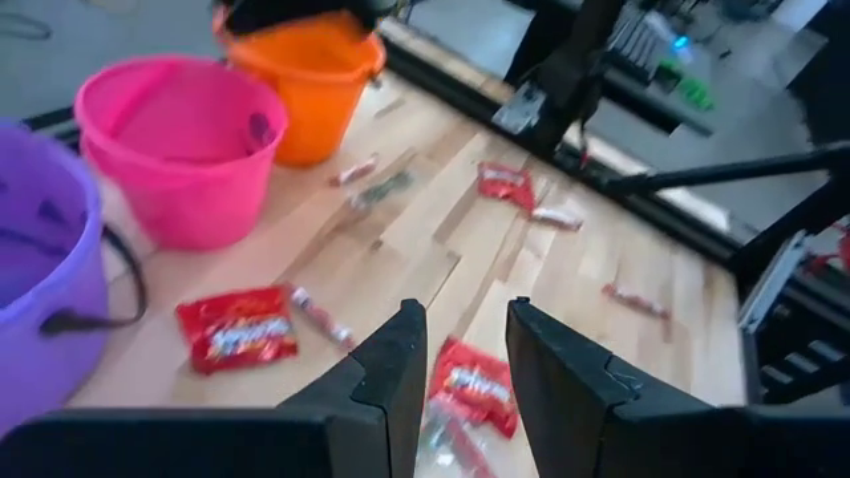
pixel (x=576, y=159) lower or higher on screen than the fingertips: Higher.
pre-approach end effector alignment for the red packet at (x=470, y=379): 2.7 cm right; 19.1 cm down.
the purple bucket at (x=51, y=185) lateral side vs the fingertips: Left.
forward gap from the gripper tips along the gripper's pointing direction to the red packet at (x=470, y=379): 22.5 cm.
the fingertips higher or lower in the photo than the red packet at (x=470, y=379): Higher.
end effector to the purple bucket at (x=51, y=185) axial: 17.0 cm.
